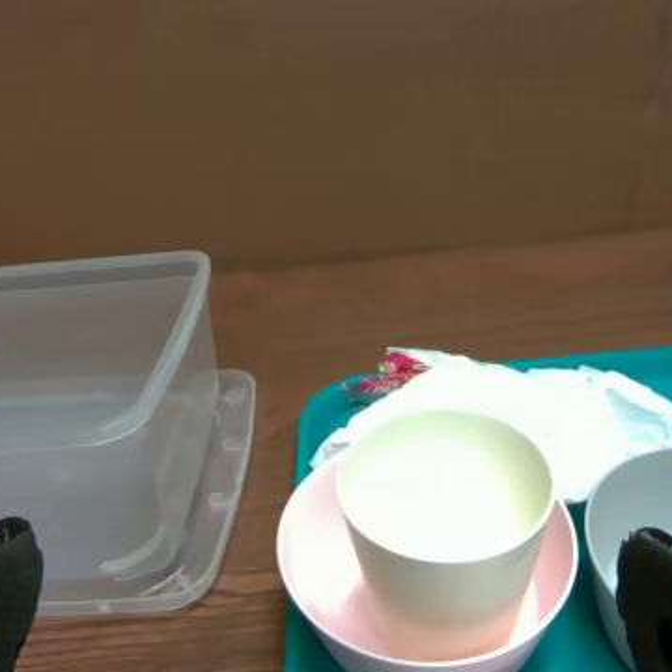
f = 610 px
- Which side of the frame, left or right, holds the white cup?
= right
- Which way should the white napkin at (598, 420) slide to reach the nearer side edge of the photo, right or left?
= right
